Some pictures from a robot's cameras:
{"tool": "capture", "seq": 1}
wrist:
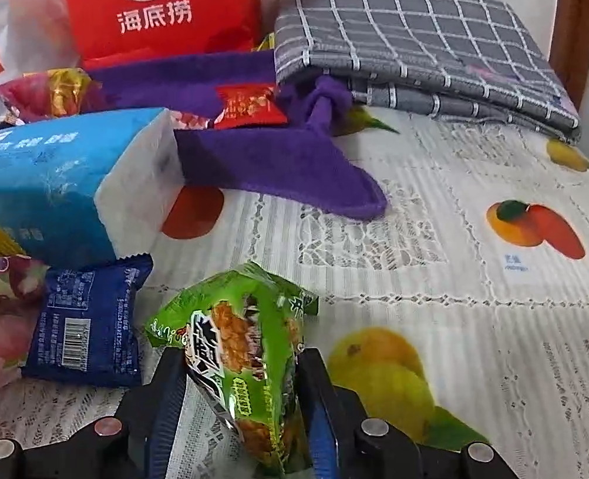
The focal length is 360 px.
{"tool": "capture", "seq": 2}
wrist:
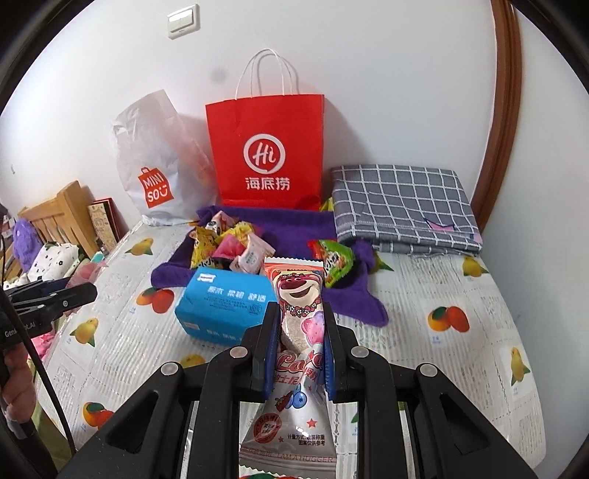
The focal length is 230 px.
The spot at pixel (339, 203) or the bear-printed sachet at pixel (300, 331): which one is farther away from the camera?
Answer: spot at pixel (339, 203)
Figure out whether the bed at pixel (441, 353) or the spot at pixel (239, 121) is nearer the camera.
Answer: bed at pixel (441, 353)
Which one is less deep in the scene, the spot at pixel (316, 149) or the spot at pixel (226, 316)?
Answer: spot at pixel (226, 316)
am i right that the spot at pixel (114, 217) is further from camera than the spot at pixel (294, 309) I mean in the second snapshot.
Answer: yes
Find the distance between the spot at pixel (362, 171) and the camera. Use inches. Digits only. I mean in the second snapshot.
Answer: 20
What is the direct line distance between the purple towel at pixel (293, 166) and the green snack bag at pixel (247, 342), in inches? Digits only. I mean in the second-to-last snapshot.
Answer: 5
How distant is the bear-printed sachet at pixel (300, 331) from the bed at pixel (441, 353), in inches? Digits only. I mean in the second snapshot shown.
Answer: 11
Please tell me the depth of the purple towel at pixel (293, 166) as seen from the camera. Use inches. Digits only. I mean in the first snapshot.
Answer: 8
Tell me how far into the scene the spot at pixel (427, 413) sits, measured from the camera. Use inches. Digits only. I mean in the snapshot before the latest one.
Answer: 5
